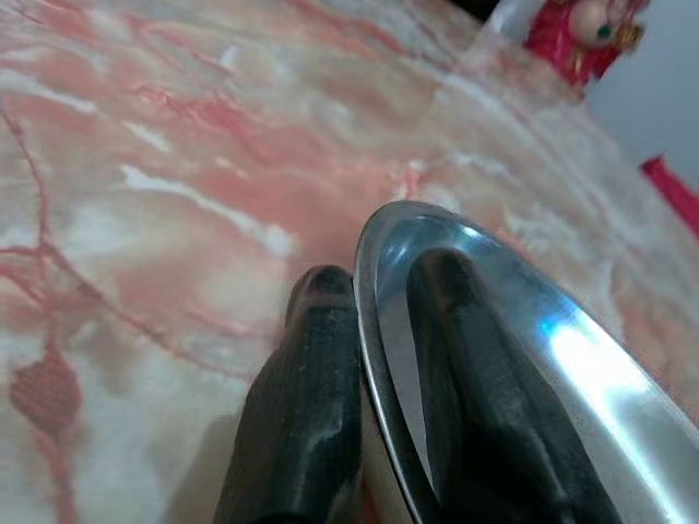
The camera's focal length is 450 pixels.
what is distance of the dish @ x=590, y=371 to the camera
20.1 cm
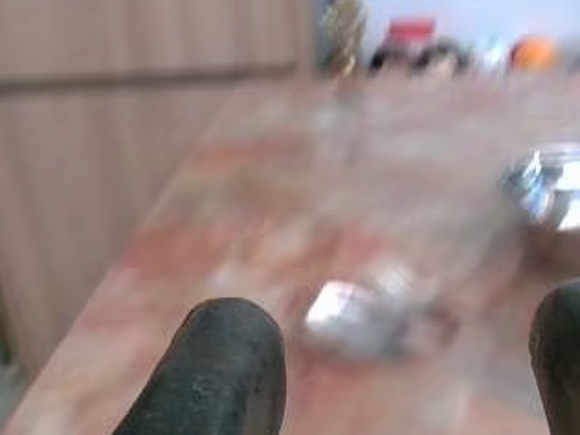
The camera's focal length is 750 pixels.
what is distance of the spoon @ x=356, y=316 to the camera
36.1 cm
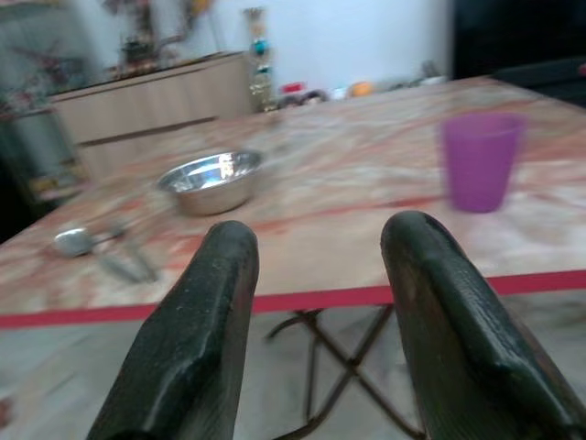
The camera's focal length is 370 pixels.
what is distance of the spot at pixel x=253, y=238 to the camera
9.5 cm
